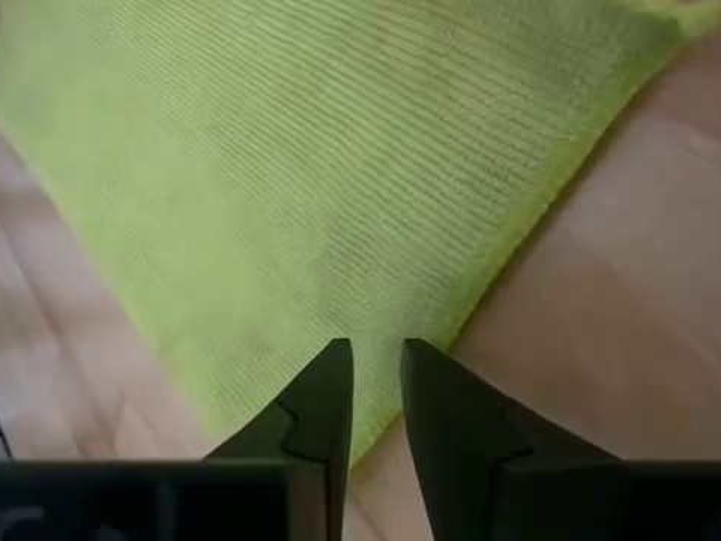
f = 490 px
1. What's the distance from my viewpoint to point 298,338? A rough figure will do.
Looks like 0.15 metres.
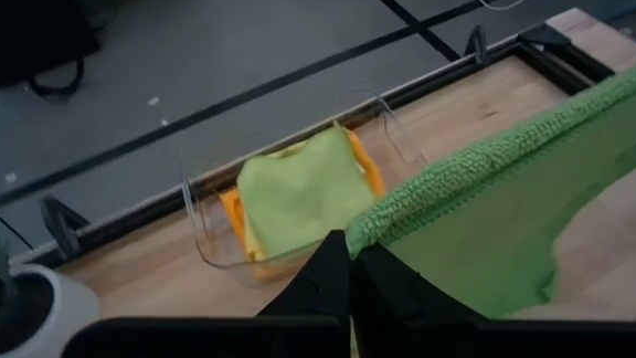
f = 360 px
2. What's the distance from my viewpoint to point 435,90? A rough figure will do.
Looks like 0.58 metres.
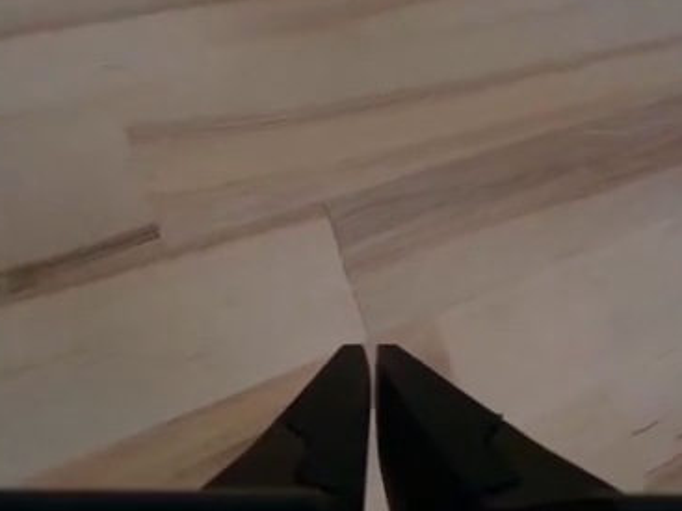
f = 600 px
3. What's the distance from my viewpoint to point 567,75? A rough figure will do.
Looks like 0.23 metres.
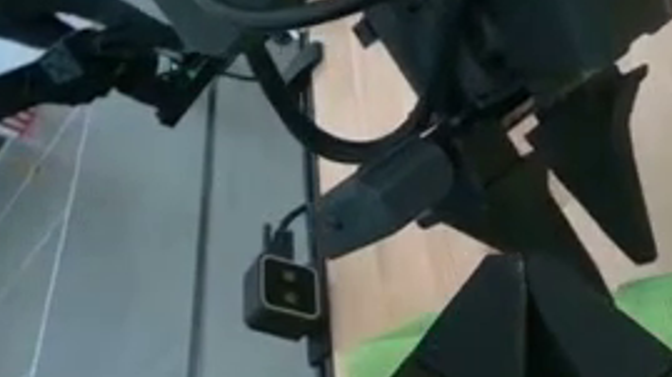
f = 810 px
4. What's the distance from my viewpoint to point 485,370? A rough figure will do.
Looks like 0.07 metres.
